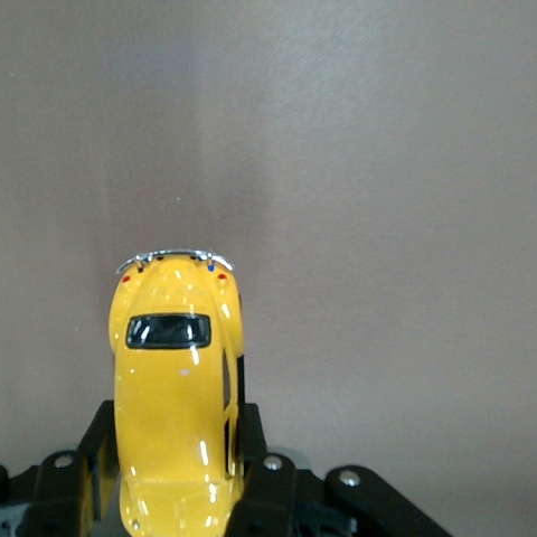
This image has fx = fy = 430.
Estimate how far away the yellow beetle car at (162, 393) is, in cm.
13.9
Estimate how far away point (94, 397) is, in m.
0.203
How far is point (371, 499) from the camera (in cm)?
10.0
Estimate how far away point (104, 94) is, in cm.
18.8
